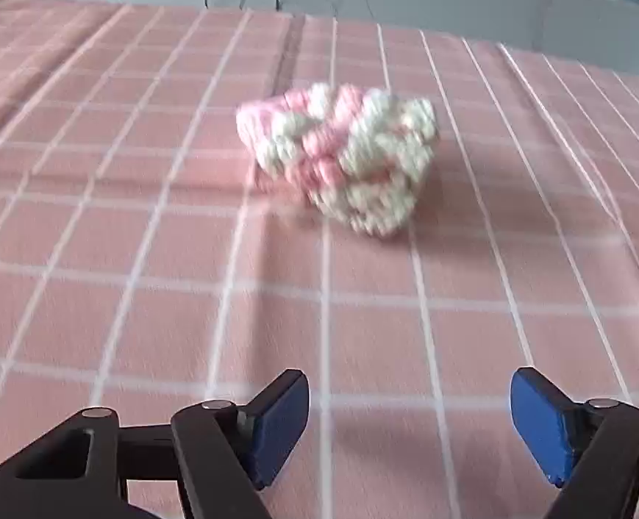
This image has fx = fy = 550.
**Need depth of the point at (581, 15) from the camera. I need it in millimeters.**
around 1293 millimeters

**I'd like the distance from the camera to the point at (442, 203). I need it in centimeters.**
around 28.1 centimeters

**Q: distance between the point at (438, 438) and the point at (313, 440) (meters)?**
around 0.044 meters

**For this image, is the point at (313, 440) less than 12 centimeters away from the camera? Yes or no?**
no

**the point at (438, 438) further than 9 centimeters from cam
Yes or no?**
yes

